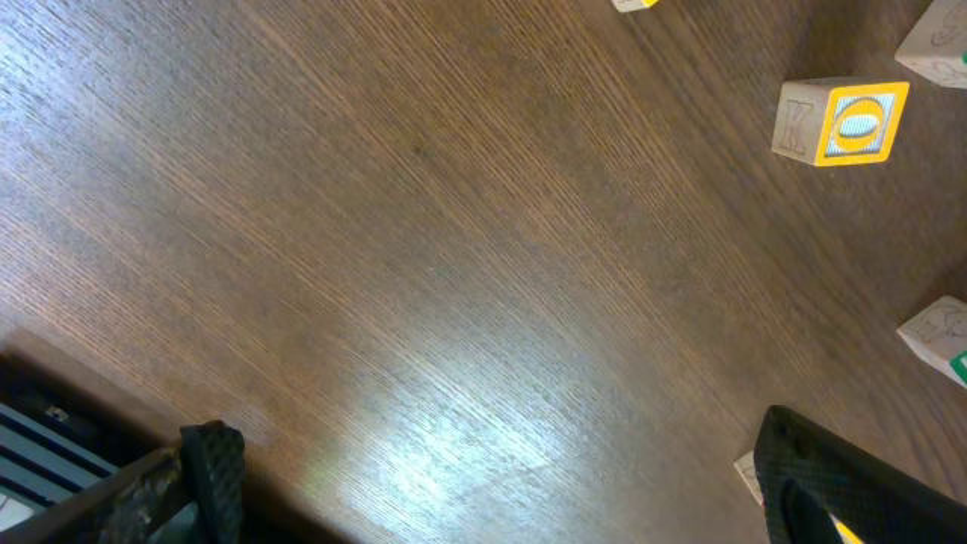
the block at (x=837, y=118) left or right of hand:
right
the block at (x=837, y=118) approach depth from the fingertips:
12.4 cm
